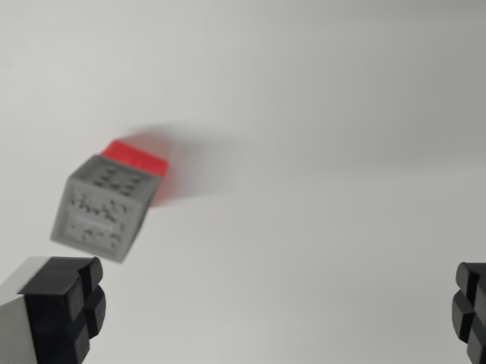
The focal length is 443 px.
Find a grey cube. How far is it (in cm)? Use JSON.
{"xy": [104, 207], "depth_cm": 32.6}
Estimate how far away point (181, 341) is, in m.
0.49
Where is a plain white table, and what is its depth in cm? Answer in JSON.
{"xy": [369, 117], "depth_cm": 42.0}
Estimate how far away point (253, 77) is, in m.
0.41
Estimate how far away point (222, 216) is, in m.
0.45
